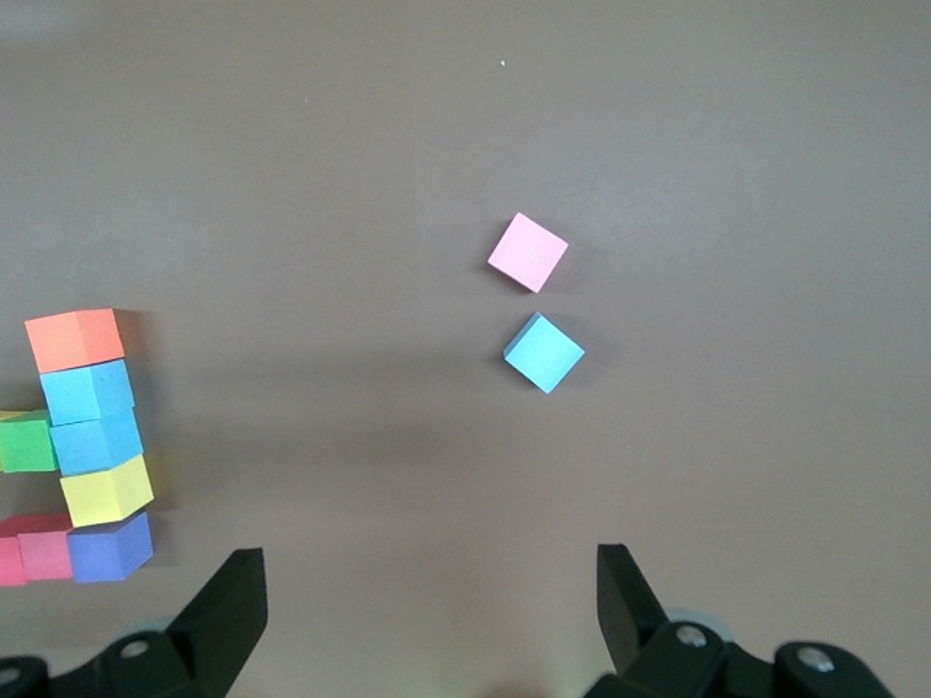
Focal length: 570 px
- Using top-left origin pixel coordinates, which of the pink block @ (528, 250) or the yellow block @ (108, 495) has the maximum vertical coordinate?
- The yellow block.
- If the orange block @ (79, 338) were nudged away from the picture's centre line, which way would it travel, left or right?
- Left.
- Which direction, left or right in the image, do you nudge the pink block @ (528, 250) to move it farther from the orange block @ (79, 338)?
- Right.
